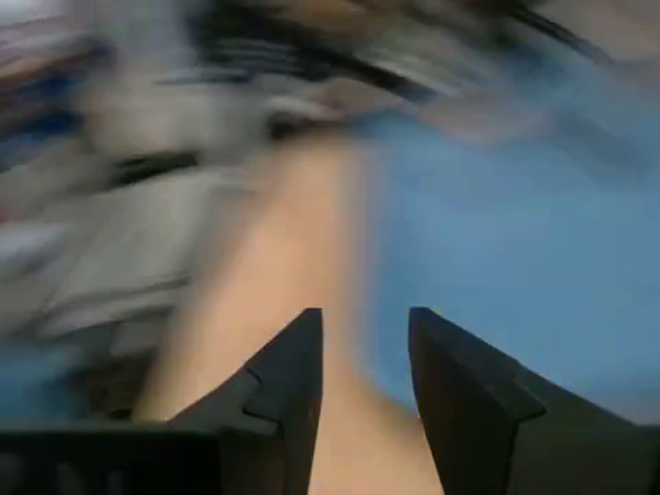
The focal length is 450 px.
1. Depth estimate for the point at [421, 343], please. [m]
0.092 m from the camera.
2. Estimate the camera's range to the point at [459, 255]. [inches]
Roughly 12.9 in from the viewpoint.
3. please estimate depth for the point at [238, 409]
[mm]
58 mm, roughly.
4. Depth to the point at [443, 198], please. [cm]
Estimated at 40.0 cm.
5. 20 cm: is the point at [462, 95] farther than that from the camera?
yep
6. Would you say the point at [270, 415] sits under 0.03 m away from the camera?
nope
